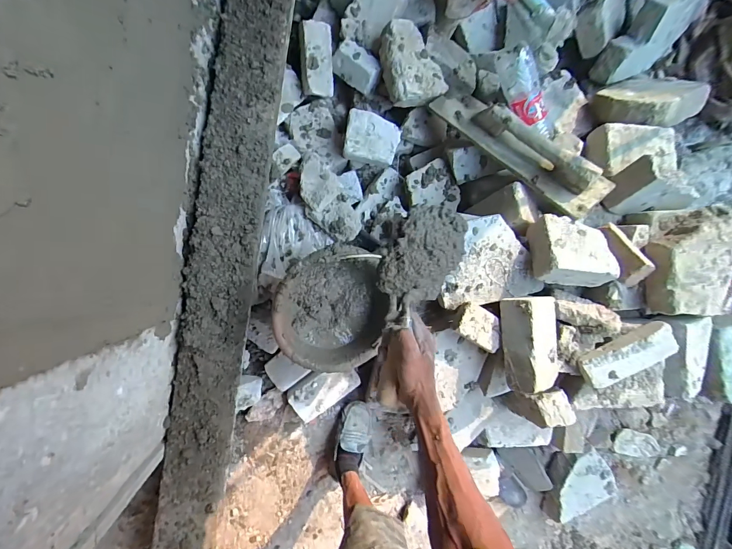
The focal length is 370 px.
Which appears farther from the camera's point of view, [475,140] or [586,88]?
[586,88]

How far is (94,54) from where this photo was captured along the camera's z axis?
20.72 inches

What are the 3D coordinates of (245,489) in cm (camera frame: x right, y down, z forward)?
(-35.7, 63.7, 109.9)

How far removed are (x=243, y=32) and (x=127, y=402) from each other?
0.89 meters

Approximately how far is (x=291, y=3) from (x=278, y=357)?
0.92 metres

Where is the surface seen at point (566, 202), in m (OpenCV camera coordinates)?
(0.446, -0.159, 0.821)

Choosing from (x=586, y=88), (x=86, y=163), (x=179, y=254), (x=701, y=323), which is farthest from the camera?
(x=586, y=88)

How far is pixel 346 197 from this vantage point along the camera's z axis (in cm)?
99.3

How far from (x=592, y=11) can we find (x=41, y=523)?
163.2cm

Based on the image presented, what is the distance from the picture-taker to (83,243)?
1.811 feet

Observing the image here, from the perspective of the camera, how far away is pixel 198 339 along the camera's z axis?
90.3cm

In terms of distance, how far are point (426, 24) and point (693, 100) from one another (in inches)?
28.63

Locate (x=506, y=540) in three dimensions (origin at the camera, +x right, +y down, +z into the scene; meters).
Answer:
(0.153, 0.290, 0.402)

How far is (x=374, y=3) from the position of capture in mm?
985

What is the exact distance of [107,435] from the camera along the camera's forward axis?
0.69 meters

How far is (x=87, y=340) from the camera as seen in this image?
1.960 feet

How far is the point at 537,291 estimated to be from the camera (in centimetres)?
85.1

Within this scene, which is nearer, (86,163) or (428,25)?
(86,163)

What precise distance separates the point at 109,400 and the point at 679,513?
172.3cm

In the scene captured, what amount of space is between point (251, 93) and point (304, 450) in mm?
1008

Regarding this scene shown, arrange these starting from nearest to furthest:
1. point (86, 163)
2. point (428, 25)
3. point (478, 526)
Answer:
point (478, 526), point (86, 163), point (428, 25)

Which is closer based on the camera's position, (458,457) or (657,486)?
(458,457)

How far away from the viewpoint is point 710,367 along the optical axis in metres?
0.87
